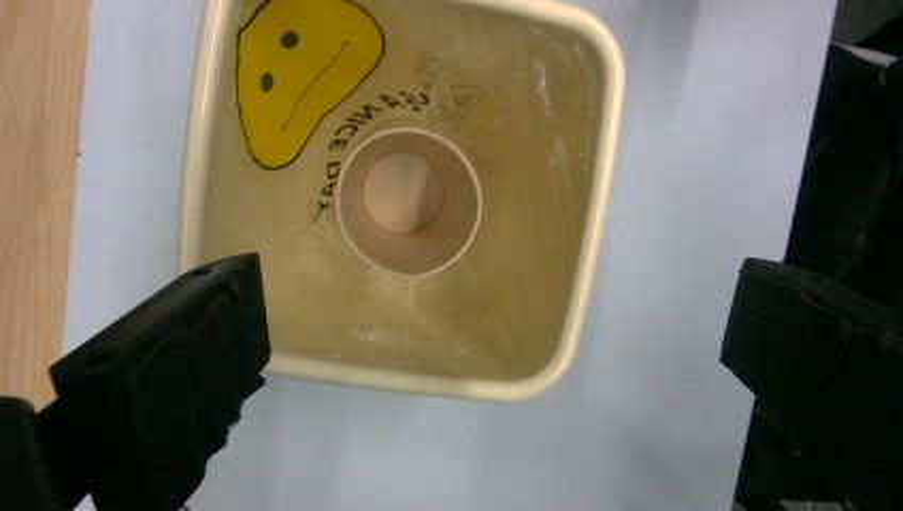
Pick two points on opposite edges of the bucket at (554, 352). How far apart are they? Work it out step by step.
True size ≈ 16.1 cm
Edge pixels: (183, 162), (606, 211)
Size in the image = √((606 − 183)² + (211 − 162)²) = 426 px
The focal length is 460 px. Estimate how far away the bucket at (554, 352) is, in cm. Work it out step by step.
Distance = focal length × true size ÷ size in the image = 460 × 16.1 ÷ 426 = 17.4 cm
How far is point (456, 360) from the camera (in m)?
0.199
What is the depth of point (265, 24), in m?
0.178
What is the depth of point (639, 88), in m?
0.322
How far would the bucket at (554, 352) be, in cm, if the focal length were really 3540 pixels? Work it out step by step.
Distance = focal length × true size ÷ size in the image = 3540 × 16.1 ÷ 426 = 133.8 cm
